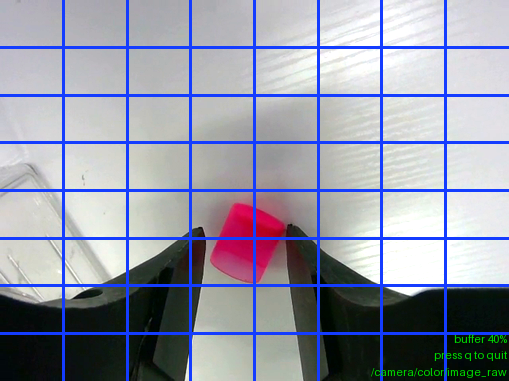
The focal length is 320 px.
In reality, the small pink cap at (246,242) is 2.7 centimeters wide.
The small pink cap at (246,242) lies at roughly 14.7 centimeters from the camera.
